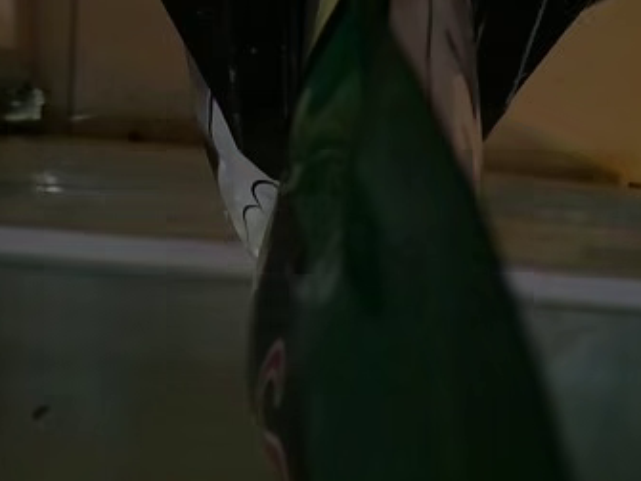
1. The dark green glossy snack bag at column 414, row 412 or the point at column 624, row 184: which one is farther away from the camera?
point at column 624, row 184
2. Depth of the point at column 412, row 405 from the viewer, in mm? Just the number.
62
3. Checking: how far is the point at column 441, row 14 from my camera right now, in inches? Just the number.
2.6
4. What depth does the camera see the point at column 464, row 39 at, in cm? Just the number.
6.9
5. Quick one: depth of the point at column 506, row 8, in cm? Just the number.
7.4
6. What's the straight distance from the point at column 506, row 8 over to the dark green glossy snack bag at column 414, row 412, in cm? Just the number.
4.0
